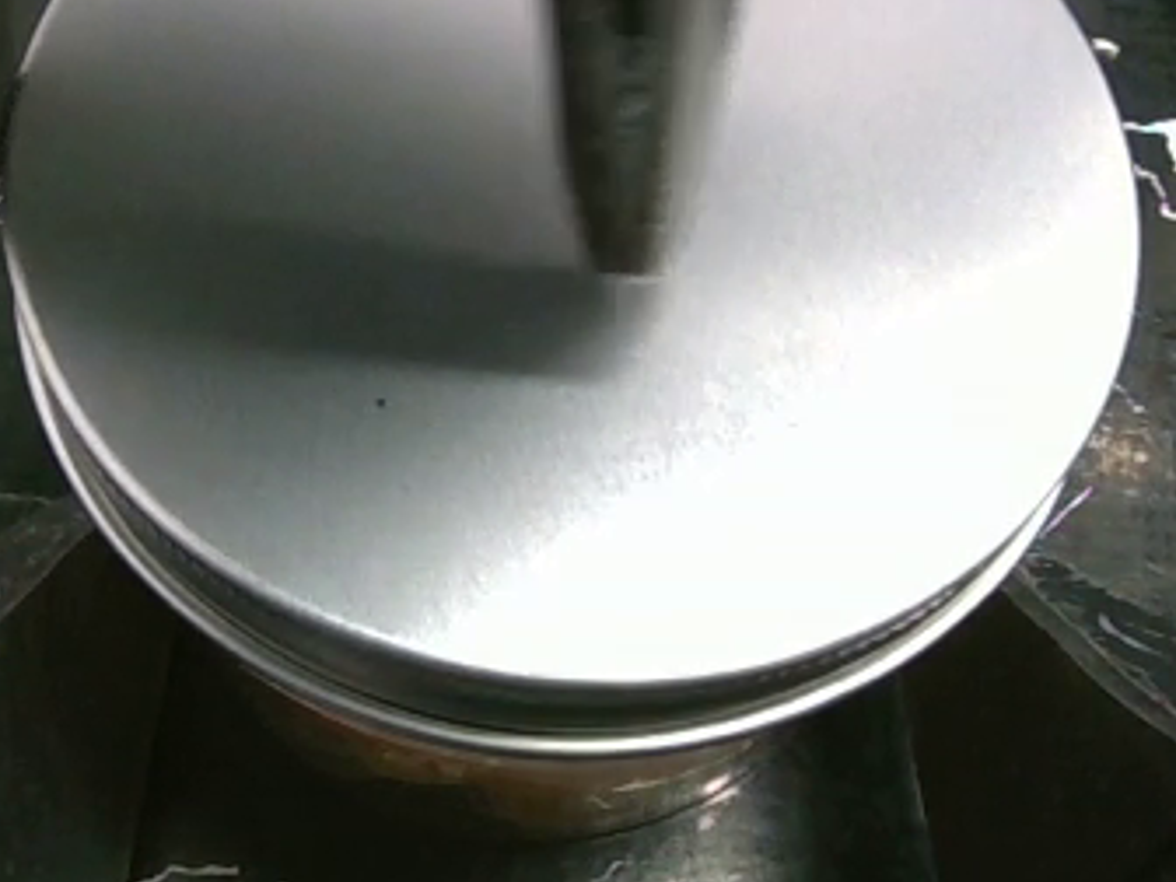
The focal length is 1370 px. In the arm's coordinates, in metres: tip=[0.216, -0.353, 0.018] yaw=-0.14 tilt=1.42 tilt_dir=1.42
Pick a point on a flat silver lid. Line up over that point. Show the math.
Flat silver lid: at (876, 295)
Spot straight below the gripper: (547, 518)
Error right in the image ≈ 0.020 m
Error up in the image ≈ -0.010 m (as if seen from straight overhead; perspective puts the point's pixel above the landing spot)
Image right, in the arm's axes = (cos(yaw), sin(yaw)) = (cos(-0.14), sin(-0.14)) = (0.990, -0.140)
Image up, in the arm's axes = (-sin(yaw), cos(yaw)) = (0.140, 0.990)
Move = error right × image right + error up × image up = 0.020 × (0.990, -0.140) + (-0.010) × (0.140, 0.990) = (0.018, -0.013) m
Target = tip + move = (0.216, -0.353) + (0.018, -0.013) = (0.234, -0.366) m
Length of the move = √(0.018² + (-0.013)²) = 0.022 m
Lined up to begin with (within 0.02 m)? 0.022 ≥ 0.02, so no
